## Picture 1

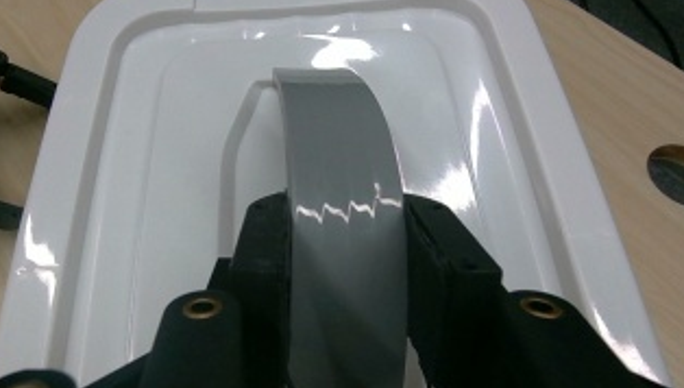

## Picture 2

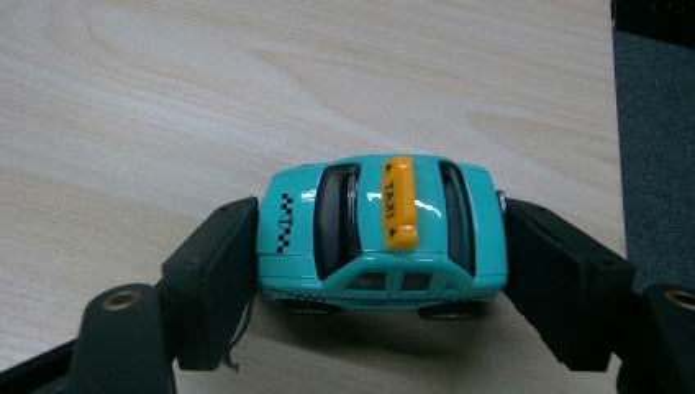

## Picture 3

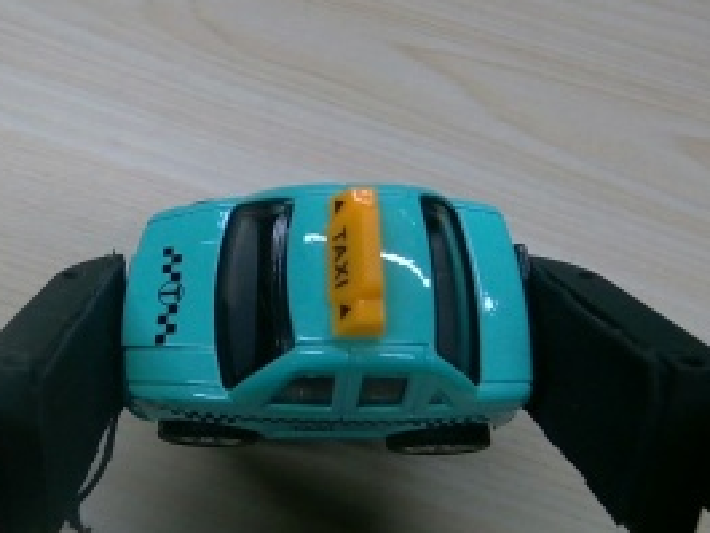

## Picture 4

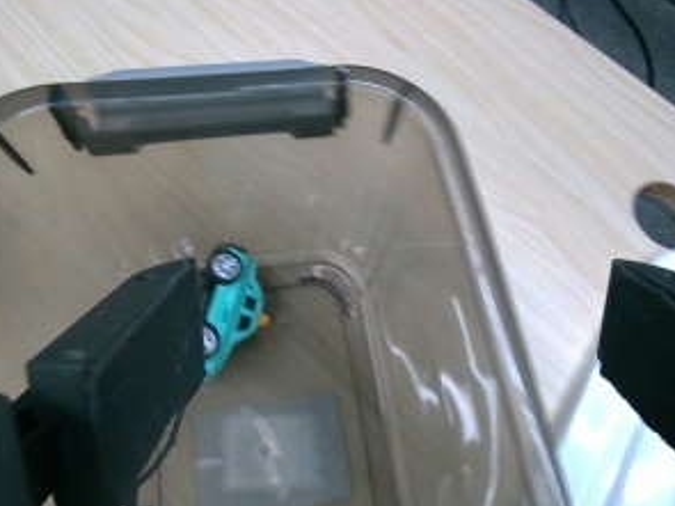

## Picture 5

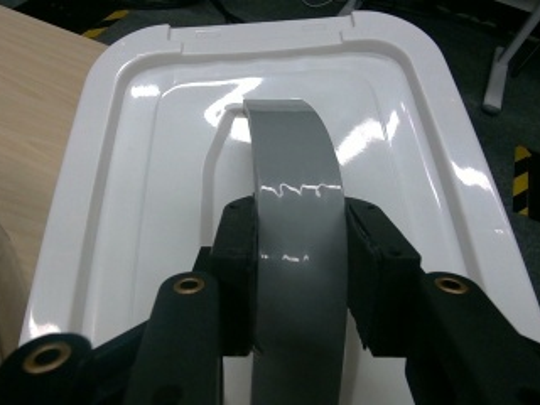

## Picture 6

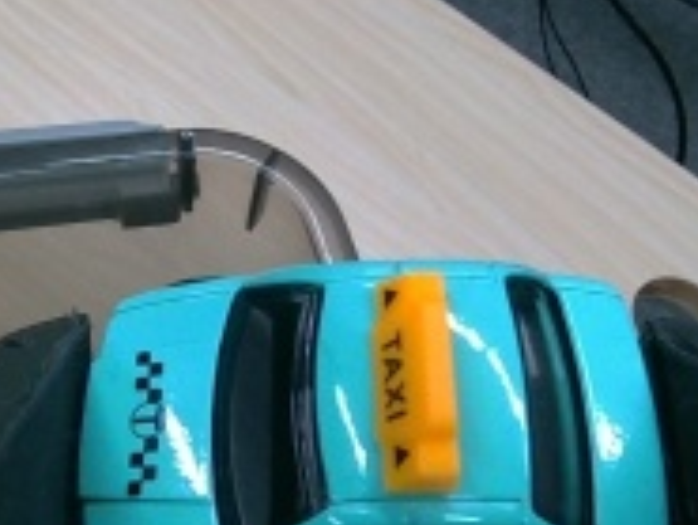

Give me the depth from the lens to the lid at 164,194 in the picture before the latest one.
13.6 cm.
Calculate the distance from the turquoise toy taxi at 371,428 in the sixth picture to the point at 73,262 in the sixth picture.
17.9 cm.
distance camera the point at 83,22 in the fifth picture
147.9 cm.
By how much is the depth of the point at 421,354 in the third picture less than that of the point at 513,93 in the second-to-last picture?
149.9 cm.
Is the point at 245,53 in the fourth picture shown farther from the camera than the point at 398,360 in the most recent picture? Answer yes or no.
Yes.
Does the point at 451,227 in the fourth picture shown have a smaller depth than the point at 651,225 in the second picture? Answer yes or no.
Yes.
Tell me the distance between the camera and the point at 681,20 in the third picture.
21.1 cm.
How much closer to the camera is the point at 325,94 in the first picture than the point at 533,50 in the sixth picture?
131.7 cm.
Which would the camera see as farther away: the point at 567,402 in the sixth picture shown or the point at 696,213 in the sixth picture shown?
The point at 696,213 in the sixth picture shown.
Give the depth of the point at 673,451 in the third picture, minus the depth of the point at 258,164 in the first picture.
-6.7 cm.
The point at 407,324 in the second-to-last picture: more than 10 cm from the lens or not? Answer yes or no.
No.
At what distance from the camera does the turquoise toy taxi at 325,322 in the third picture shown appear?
7.0 cm.
